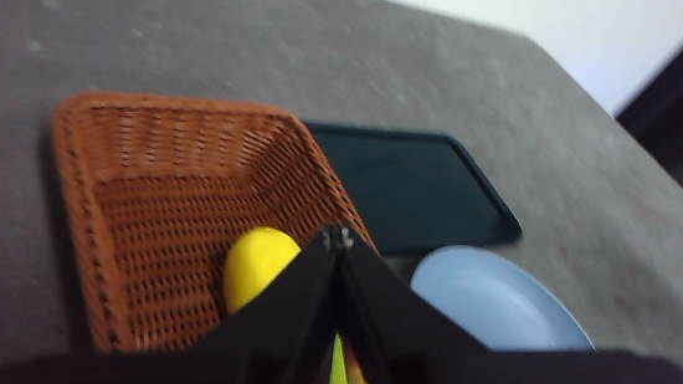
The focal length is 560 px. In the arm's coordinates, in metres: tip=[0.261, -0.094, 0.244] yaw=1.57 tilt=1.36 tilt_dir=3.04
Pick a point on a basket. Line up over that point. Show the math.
Basket: pixel (168, 204)
Where the gripper would land: below the picture
Error right in the picture ≈ -0.032 m
Error up in the picture ≈ 0.215 m
Picture right, in the arm's axes = (cos(yaw), sin(yaw)) = (cos(1.57), sin(1.57)) = (0.001, 1.000)
Picture up, in the arm's axes = (-sin(yaw), cos(yaw)) = (-1.000, 0.001)
Move = error right × picture right + error up × picture up = -0.032 × (0.001, 1.000) + 0.215 × (-1.000, 0.001) = (-0.215, -0.032) m
Goal = tip + move = (0.261, -0.094) + (-0.215, -0.032) = (0.046, -0.126) m
Length of the move = √((-0.215)² + (-0.032)²) = 0.217 m
Lined up before moving (within 0.02 m)? 0.217 ≥ 0.02, so no
